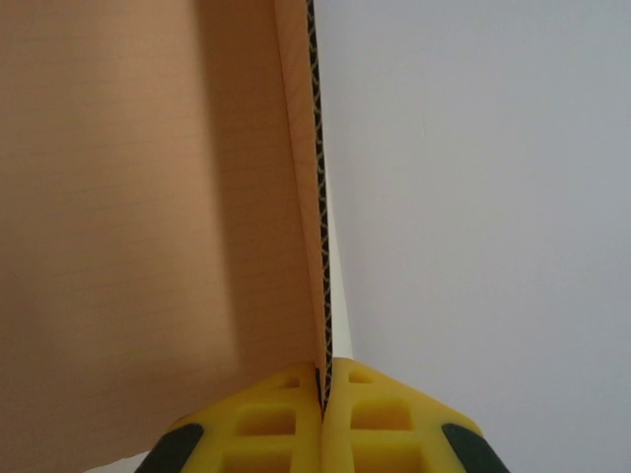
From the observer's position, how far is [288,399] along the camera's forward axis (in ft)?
0.238

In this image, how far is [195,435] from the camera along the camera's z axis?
0.200 ft

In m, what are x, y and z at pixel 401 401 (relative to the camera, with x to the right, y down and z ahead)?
(0.016, 0.031, 0.071)

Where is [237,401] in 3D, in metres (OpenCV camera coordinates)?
(-0.015, 0.031, 0.072)

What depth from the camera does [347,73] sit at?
0.435m

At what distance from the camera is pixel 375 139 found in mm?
444

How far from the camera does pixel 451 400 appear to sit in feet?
1.605

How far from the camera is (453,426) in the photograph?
0.205 feet

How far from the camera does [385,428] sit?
73mm

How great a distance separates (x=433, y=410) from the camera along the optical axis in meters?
0.067

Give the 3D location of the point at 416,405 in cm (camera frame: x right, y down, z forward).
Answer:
(1.8, 3.0, 6.9)

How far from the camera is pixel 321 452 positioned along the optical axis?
0.057 m
